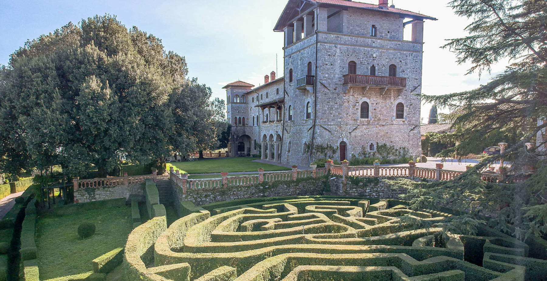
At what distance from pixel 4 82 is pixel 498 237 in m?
27.1

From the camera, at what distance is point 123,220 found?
1830 centimetres

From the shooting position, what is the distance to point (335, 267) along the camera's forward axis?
355 inches

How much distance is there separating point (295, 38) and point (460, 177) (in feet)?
74.5

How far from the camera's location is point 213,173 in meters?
26.3

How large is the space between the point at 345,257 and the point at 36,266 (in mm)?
11537

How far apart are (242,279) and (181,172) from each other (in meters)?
21.3

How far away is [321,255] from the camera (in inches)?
384

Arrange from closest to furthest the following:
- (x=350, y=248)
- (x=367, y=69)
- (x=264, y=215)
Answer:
(x=350, y=248) < (x=264, y=215) < (x=367, y=69)

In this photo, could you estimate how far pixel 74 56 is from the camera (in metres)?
19.3

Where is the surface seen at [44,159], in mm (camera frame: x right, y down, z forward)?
(-14471, 1218, 18875)

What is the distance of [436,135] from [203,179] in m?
12.9

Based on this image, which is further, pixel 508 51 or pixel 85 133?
pixel 85 133

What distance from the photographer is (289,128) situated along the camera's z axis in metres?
32.2

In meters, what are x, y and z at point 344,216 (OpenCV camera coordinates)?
(3.36, 3.64, 14.24)

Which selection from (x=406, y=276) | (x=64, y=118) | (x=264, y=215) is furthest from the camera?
(x=64, y=118)

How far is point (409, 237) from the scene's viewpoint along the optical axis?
11648 millimetres

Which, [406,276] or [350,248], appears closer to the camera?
[406,276]

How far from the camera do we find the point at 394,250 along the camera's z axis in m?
10.3

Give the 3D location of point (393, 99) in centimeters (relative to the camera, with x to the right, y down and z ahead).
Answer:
(1169, -403, 2923)

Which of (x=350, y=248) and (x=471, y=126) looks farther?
(x=471, y=126)

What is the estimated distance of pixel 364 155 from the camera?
92.6ft

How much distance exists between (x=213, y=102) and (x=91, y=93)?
24495 mm
